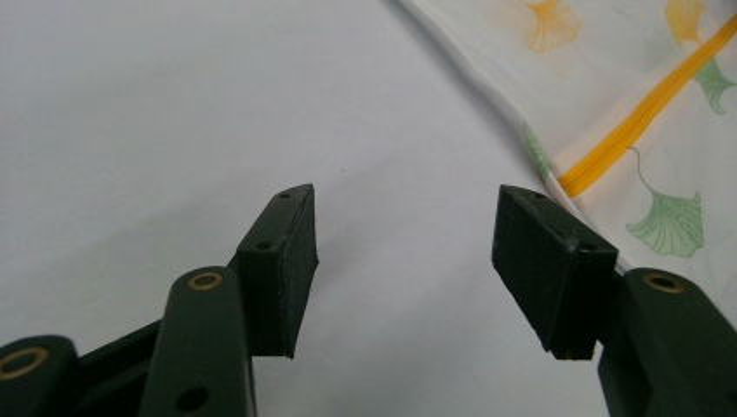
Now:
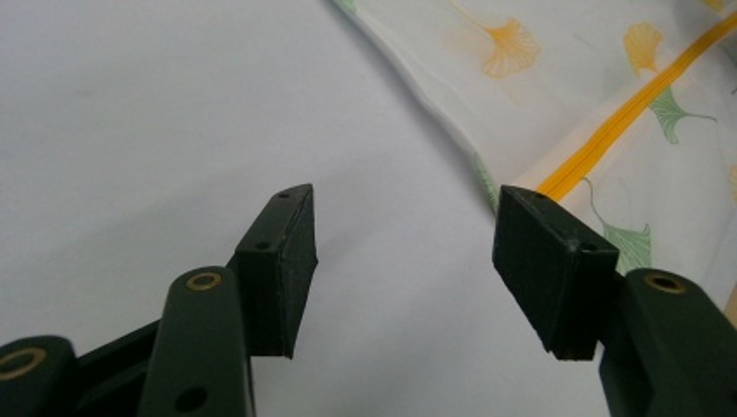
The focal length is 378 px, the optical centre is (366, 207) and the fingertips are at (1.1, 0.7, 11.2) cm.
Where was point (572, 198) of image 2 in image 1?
[619, 167]
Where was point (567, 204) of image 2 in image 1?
[613, 174]
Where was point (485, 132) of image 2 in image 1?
[532, 104]
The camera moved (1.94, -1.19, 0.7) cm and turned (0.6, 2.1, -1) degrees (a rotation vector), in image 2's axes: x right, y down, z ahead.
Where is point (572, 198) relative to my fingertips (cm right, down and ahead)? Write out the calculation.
In image 1: (619, 167)
Lens distortion: small
Without the rotation = (619, 167) rotated by (-0.6, -2.1, 1) degrees = (600, 176)
Disparity in x = 600 − 572 = 28 px
Pixels from centre = 600 − 366 = 234 px
Depth = (focal length × move right − pixels from centre × move ahead) / disparity = (378 × 1.94 − 234 × 0.7) / 28 = (733.32 − 163.8) / 28 = 569.52 / 28 = 20.3 cm
Right of the camera = (x − centre x) × depth / focal length = (572 − 366) × 20.3 / 378 = 11.1 cm
Down from the camera = (y − centre y) × depth / focal length = (198 − 207) × 20.3 / 378 = -0.5 cm
Offset = (right, down, depth) − fingertips = (11.1, -0.5, 20.3) − (1.1, 0.7, 11.2) = (10.0, -1.2, 9.1) cm
Would the fingertips close on that exact spot? no
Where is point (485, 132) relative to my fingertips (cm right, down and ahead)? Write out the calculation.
In image 1: (532, 104)
Lens distortion: small
Without the rotation = (532, 104) rotated by (-0.6, -2.1, 1) degrees = (517, 113)
Disparity in x = 517 − 485 = 32 px
Pixels from centre = 517 − 366 = 151 px
Depth = (focal length × move right − pixels from centre × move ahead) / disparity = (378 × 1.94 − 151 × 0.7) / 32 = (733.32 − 105.7) / 32 = 627.62 / 32 = 19.6 cm
Right of the camera = (x − centre x) × depth / focal length = (485 − 366) × 19.6 / 378 = 6.2 cm
Down from the camera = (y − centre y) × depth / focal length = (132 − 207) × 19.6 / 378 = -3.9 cm
Offset = (right, down, depth) − fingertips = (6.2, -3.9, 19.6) − (1.1, 0.7, 11.2) = (5.1, -4.6, 8.4) cm
Would the fingertips close on that exact spot? no
